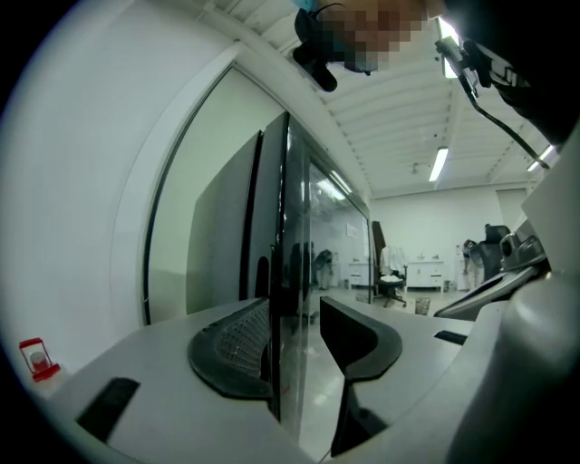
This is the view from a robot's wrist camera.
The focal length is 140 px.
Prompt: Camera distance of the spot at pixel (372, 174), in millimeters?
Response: 3251 millimeters

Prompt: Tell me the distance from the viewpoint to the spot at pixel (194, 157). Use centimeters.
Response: 62.2 centimeters

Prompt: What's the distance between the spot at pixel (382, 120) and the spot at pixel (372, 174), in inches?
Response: 68.7 inches

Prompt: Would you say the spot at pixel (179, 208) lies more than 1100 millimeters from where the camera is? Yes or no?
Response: no

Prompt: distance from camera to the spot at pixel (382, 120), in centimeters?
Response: 166.8 centimeters

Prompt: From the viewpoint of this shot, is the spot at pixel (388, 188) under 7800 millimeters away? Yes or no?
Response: yes

